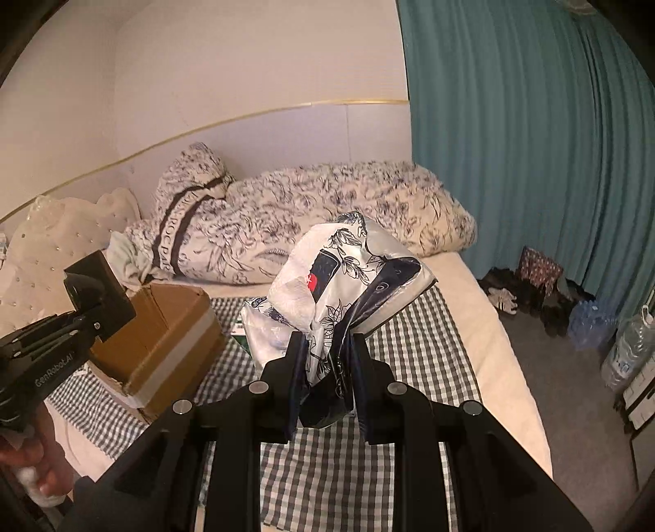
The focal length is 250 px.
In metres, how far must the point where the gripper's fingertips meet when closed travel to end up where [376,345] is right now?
0.405

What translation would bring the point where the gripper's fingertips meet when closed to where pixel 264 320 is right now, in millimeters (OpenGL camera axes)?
(-37, 10, -12)

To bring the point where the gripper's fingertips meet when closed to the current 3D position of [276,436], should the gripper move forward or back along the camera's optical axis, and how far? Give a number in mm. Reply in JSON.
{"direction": "back", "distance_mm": 66}

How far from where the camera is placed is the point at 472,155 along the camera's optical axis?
1167mm

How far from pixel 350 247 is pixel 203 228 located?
73.8 cm

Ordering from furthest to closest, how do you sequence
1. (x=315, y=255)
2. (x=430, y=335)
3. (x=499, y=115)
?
(x=499, y=115), (x=430, y=335), (x=315, y=255)

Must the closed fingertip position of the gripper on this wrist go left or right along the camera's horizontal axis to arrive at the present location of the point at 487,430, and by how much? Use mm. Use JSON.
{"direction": "right", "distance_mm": 43}

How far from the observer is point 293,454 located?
1.049 ft

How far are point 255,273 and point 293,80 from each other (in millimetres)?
1083

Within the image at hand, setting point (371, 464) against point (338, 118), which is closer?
point (371, 464)

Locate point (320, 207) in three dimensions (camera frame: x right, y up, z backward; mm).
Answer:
(-21, 226, -831)

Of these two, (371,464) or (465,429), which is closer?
(465,429)

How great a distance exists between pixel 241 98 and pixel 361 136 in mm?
728

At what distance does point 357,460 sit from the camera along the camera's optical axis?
0.979ft

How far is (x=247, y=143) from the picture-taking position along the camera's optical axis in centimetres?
125.8

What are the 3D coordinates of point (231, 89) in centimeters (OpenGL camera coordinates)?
(-55.4, 107.4, -109.0)

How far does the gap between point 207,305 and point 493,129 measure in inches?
63.79

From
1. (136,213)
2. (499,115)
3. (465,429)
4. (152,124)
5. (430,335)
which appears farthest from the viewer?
(136,213)

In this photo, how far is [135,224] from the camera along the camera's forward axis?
31.64 inches

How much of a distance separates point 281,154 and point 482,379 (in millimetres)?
1366

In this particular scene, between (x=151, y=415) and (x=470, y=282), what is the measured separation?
2.626 ft

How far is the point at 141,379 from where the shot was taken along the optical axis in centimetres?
29.4

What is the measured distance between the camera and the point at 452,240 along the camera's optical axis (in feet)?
2.467

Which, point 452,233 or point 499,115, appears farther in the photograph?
point 499,115

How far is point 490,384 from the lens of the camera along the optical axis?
0.359 metres

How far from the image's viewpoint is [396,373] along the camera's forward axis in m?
0.433

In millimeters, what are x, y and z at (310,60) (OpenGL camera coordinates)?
(-86, 1136, -977)
